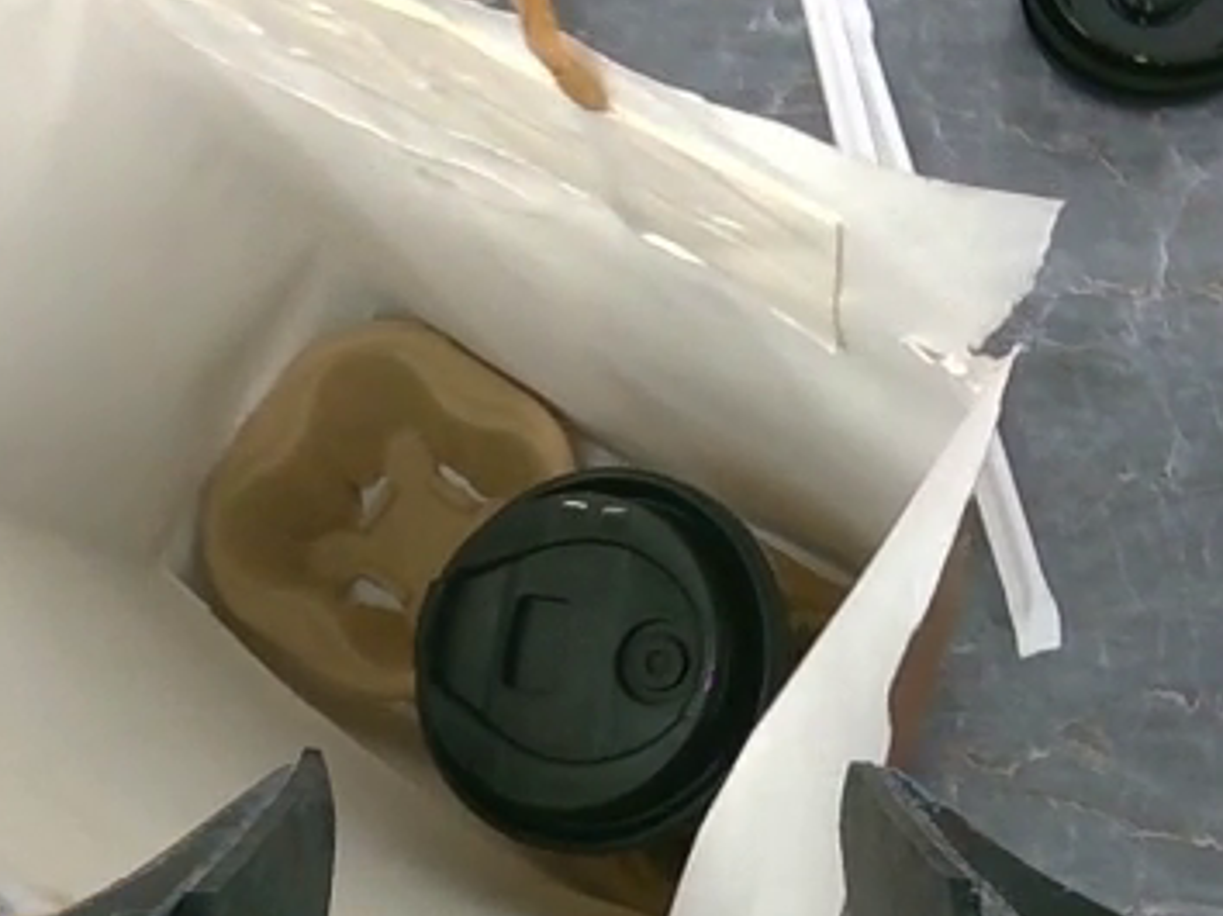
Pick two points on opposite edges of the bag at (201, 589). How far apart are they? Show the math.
Actual span ~ 14.2 cm
Endpoints: (11, 901), (553, 17)
Span in pixels = sqrt((553 - 11)**2 + (901 - 17)**2) = 1037 px
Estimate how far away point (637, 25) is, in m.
0.47
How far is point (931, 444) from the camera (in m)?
0.23
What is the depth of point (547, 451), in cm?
40.3
